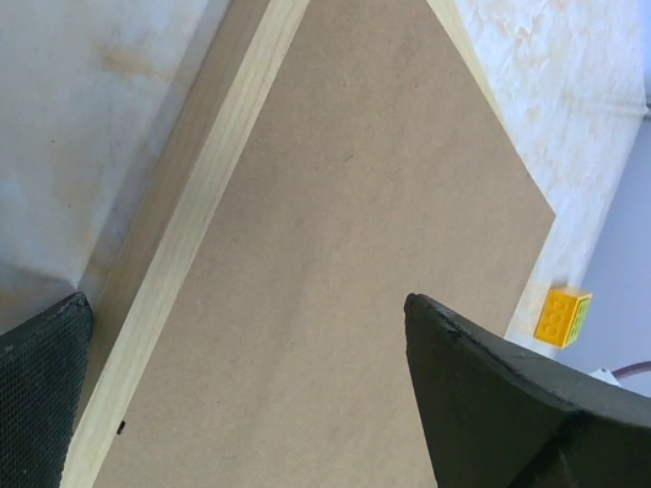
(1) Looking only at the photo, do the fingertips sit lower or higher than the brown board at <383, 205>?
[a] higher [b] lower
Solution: [b]
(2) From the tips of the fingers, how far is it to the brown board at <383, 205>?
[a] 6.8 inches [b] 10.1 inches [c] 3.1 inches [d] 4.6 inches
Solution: [d]
